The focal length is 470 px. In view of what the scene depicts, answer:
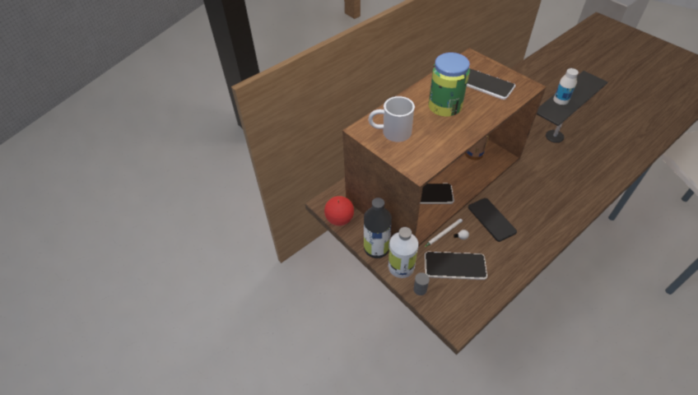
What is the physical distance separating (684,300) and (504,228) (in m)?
1.097

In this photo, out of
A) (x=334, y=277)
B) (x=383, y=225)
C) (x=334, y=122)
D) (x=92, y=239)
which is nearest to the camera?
(x=383, y=225)

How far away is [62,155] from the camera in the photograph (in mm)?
2471

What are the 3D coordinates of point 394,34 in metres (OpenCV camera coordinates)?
(0.157, -0.562, 1.623)

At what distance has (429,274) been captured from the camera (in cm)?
121.9

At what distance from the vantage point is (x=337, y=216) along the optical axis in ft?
4.201

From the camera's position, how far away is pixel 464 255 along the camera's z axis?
1252 millimetres

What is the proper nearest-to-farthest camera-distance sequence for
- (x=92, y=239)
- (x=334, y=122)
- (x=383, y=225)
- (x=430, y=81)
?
(x=383, y=225), (x=430, y=81), (x=334, y=122), (x=92, y=239)

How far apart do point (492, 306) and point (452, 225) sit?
0.816ft

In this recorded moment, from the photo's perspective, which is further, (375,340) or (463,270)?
(375,340)

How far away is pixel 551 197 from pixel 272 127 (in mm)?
869

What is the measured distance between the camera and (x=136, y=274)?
2.003m

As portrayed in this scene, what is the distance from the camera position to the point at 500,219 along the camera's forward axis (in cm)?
132.3

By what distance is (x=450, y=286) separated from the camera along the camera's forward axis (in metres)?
1.204

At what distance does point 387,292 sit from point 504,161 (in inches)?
29.53

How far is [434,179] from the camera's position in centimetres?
142.0

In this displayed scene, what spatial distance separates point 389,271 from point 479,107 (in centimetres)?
48.7

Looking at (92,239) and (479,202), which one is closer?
(479,202)

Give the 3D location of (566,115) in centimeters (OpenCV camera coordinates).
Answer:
(62.3, -23.4, 135.1)

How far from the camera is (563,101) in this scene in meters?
1.372

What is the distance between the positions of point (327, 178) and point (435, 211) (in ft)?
2.074

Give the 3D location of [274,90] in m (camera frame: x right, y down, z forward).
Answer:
(-0.222, -0.320, 1.405)

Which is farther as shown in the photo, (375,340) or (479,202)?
(375,340)
